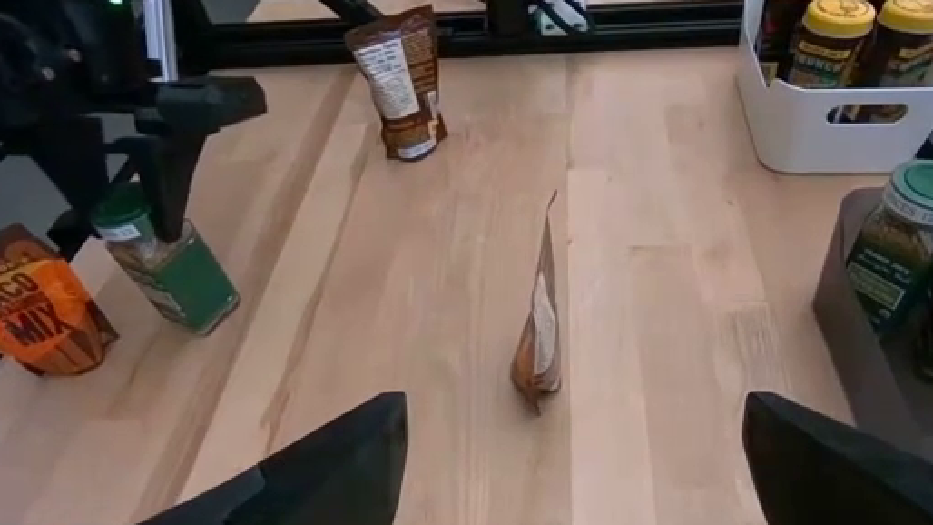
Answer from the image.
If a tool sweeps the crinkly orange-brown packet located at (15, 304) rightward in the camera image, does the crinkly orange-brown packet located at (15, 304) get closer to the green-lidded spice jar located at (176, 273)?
yes
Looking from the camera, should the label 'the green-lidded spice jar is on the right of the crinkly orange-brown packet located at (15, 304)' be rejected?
no
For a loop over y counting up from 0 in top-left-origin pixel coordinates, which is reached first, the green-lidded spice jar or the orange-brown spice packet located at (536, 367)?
the green-lidded spice jar
